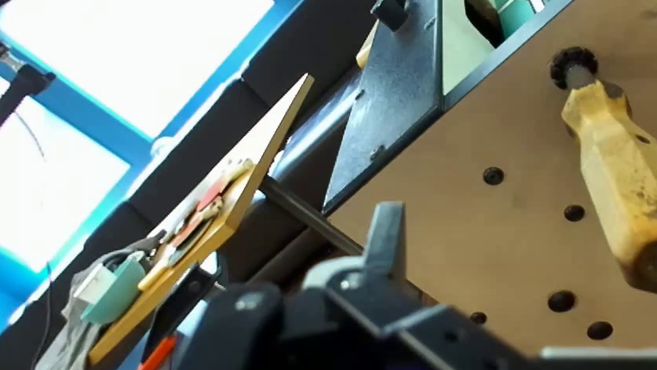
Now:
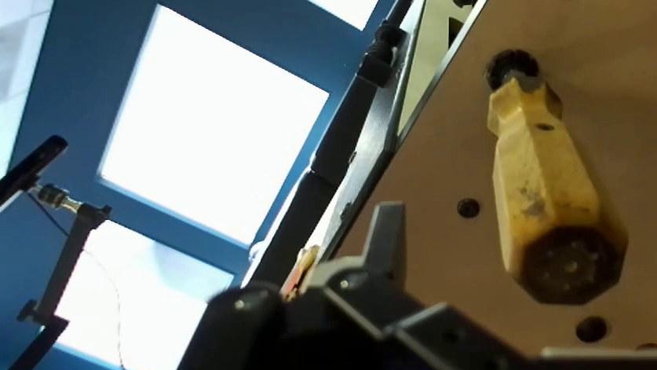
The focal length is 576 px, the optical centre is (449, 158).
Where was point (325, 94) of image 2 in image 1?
[270, 1]
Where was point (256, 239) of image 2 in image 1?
[163, 133]
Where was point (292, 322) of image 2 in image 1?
on the gripper
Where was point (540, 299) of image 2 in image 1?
[634, 284]
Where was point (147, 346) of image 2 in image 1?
[19, 218]
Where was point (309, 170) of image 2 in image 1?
[239, 77]
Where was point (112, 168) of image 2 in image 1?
[16, 22]
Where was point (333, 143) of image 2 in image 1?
[271, 56]
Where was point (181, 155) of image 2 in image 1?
[99, 27]
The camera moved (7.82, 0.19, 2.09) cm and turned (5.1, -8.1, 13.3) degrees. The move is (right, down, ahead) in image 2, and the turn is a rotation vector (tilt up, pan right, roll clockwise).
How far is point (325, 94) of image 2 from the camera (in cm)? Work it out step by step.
Same point in image 1: (270, 1)
Lens distortion: small
Without the rotation = (270, 1) rotated by (-5.1, 8.1, -13.3) degrees = (334, 93)
Disparity in x = 334 - 325 = 9 px, too small to triangulate
Estimated depth ≈ 437.1 cm
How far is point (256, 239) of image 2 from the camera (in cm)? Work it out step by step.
Same point in image 1: (163, 133)
Lens distortion: small
Without the rotation = (163, 133) rotated by (-5.1, 8.1, -13.3) degrees = (264, 238)
Disparity in x = 264 - 256 = 8 px, too small to triangulate
Estimated depth ≈ 485.0 cm
